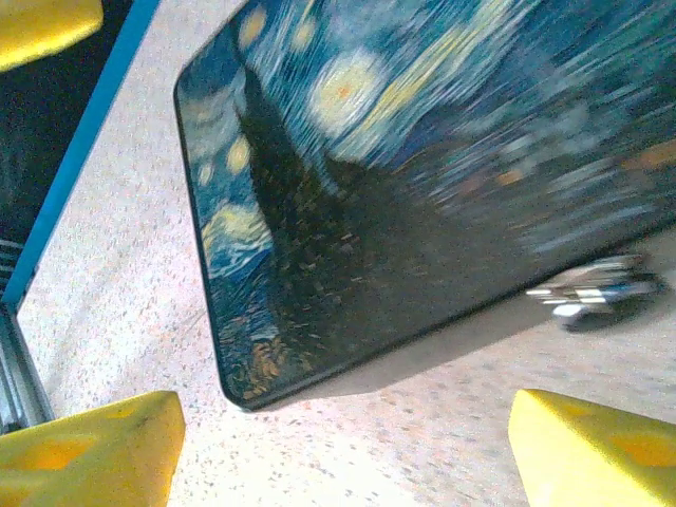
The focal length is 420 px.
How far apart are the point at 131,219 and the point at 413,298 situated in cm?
34.9

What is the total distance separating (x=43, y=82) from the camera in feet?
1.622

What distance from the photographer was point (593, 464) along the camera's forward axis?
0.064 m

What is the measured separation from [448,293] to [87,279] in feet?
1.362

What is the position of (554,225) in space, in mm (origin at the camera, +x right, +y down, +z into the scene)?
(51, -8, 98)

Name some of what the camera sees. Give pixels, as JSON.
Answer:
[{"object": "padlock", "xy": [594, 294]}]

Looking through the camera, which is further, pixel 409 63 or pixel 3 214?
pixel 3 214

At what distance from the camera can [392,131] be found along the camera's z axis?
0.130 metres

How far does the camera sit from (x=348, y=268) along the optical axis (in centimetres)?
13.0

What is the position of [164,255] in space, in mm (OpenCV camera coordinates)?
(-146, -2, 343)

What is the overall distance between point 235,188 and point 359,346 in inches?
3.45

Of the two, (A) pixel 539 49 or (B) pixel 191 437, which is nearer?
(A) pixel 539 49

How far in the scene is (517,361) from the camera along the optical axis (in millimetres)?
175

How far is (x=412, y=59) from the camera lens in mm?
131

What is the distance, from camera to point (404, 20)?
0.136 metres

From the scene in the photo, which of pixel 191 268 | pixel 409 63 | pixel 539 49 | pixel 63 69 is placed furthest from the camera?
pixel 63 69

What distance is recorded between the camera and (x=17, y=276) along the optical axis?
565 mm

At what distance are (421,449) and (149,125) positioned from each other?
15.01 inches
